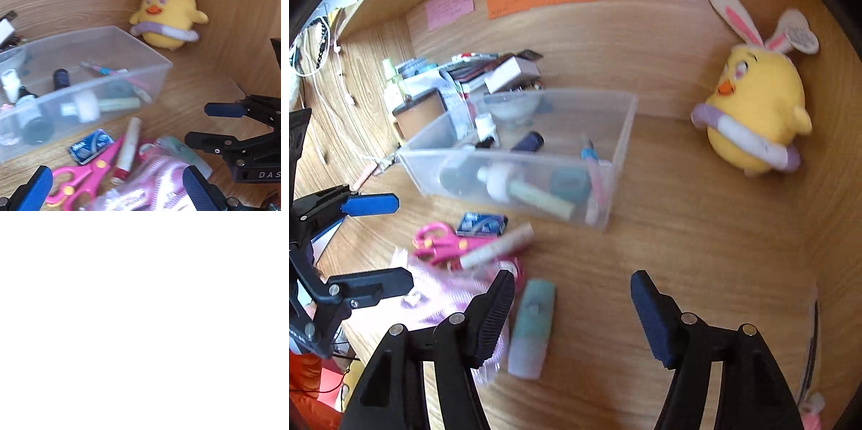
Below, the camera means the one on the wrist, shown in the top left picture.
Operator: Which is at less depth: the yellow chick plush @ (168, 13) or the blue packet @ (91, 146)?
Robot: The blue packet.
